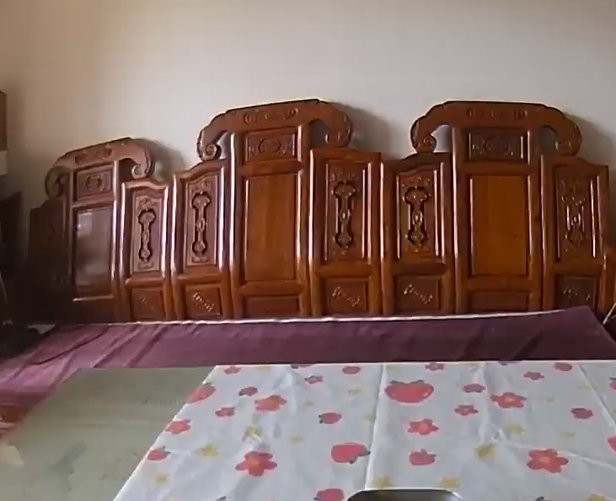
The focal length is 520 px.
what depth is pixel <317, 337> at 1395mm
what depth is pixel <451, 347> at 1226mm
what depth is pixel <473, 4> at 1483mm
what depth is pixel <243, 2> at 1654mm
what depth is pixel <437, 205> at 1533mm
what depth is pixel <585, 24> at 1399mm
